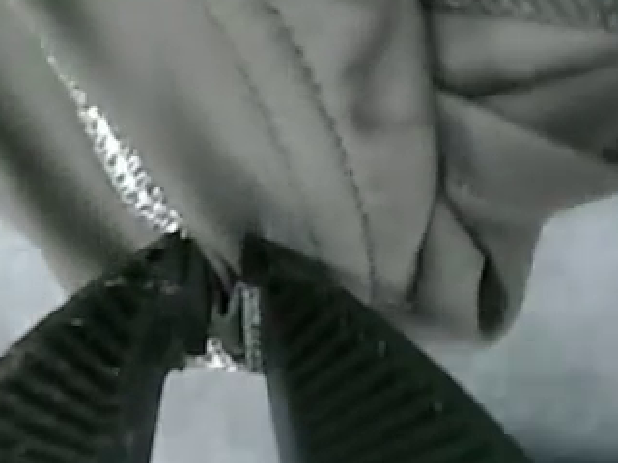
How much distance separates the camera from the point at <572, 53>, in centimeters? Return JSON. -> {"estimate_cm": 13.5}
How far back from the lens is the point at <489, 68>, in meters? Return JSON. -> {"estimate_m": 0.139}
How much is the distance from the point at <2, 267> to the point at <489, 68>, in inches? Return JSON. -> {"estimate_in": 5.2}
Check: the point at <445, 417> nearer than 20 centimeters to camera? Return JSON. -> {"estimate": true}
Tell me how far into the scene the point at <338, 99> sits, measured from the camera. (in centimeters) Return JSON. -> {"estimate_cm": 13.6}
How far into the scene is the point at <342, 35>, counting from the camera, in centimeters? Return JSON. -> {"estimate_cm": 13.2}
